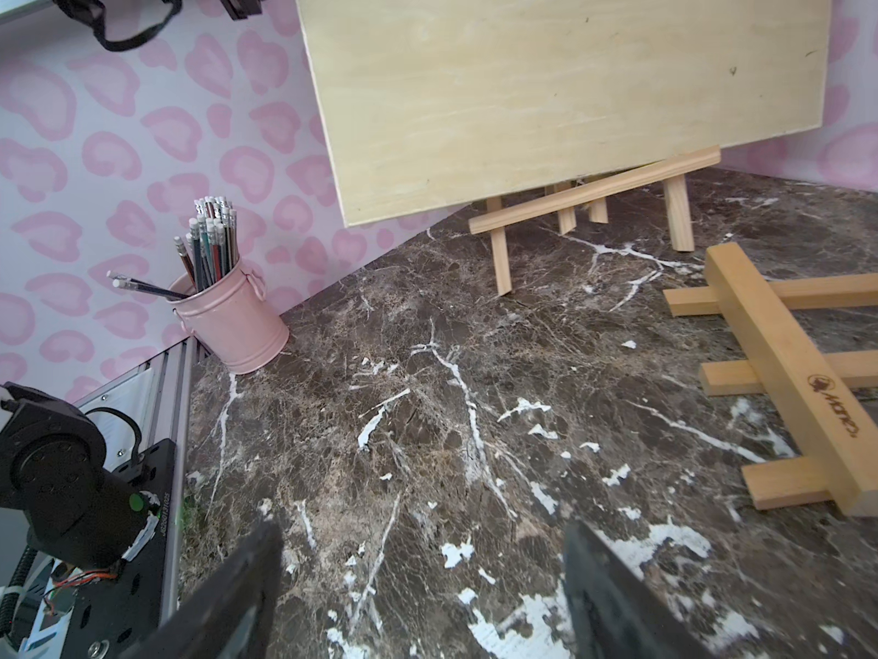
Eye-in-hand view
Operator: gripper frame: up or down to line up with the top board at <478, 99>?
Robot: up
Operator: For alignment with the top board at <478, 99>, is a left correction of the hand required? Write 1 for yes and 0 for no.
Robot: 0
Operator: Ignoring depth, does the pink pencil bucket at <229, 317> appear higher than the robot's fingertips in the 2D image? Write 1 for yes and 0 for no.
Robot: 1
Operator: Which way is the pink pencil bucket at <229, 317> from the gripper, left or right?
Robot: left
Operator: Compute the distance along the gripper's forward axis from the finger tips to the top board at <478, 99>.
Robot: approximately 0.316 meters
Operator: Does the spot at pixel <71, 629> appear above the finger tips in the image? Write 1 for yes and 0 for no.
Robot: 0
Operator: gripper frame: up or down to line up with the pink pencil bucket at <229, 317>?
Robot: down
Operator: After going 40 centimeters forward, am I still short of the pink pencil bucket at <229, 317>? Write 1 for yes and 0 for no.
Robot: 0
